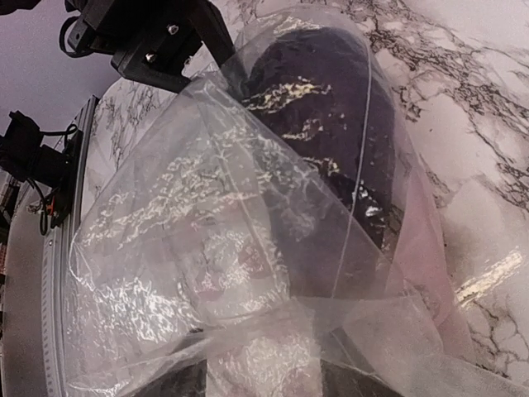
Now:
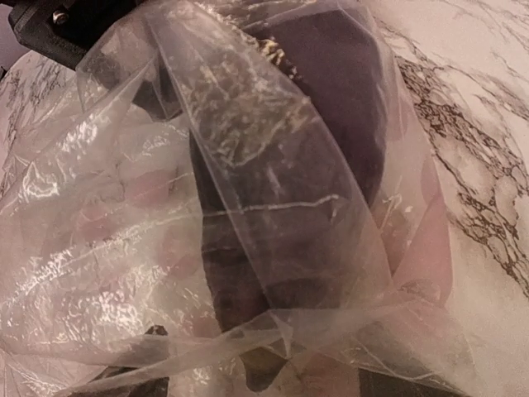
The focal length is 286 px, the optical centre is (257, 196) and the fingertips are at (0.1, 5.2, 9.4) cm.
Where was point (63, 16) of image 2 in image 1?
[153, 56]
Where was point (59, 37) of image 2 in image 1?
[154, 71]
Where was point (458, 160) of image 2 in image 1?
[496, 134]
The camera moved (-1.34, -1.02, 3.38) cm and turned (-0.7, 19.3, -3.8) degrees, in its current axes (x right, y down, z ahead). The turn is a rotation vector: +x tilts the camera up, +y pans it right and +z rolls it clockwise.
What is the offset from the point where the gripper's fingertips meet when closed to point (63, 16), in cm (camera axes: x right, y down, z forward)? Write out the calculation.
Same point in image 1: (153, 56)
Lens distortion: too large to triangulate
Depth ~ 7.7 cm
Right of the camera ~ -7.5 cm
Down from the camera ~ -7.0 cm
From the fingertips = (right, down, depth) - fingertips = (-7.5, -7.0, 7.7) - (0.1, 5.2, 9.4) = (-7.6, -12.2, -1.7) cm
Between the fingers? no
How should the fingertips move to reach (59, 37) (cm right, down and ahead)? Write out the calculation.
Same point in image 1: (154, 71)
Lens distortion: too large to triangulate
Depth ~ 8.0 cm
Right of the camera ~ -7.7 cm
Down from the camera ~ -6.2 cm
From the fingertips = (right, down, depth) - fingertips = (-7.7, -6.2, 8.0) - (0.1, 5.2, 9.4) = (-7.8, -11.4, -1.4) cm
Between the fingers? no
